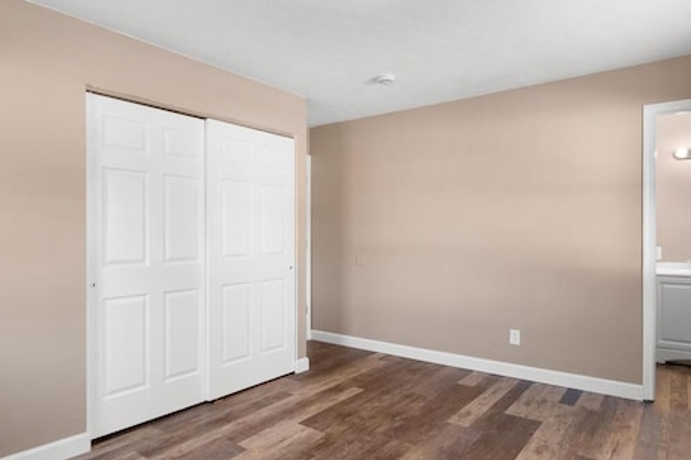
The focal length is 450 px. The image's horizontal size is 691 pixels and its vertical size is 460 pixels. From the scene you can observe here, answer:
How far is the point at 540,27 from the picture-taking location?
9.46ft

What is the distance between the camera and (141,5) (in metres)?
2.50

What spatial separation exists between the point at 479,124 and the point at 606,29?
56.7 inches

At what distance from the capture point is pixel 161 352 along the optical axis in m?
3.07

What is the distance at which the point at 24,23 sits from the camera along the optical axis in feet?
7.89

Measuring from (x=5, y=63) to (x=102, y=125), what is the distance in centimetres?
57

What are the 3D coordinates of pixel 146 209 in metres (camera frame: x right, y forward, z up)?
(-1.35, 2.97, 0.14)

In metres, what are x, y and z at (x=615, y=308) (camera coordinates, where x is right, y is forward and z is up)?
(2.11, 3.64, -0.62)

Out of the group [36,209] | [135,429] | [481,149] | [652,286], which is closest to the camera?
[36,209]

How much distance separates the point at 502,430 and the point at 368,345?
2134 mm

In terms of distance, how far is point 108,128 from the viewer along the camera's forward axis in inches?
109

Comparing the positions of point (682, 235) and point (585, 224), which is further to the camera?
point (682, 235)

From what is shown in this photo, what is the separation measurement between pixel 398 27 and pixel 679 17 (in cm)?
164

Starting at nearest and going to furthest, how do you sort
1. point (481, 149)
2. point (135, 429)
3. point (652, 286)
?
1. point (135, 429)
2. point (652, 286)
3. point (481, 149)

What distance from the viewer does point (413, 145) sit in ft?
15.4

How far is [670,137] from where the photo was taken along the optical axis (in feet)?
16.3

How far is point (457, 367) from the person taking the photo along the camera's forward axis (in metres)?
4.34

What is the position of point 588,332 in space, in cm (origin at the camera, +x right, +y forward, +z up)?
(196, 375, -84)

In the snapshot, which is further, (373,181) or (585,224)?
(373,181)

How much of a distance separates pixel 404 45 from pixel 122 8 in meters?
1.79

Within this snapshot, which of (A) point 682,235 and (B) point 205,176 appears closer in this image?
(B) point 205,176

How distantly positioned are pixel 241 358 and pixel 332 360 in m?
1.20

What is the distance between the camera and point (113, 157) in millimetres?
2804
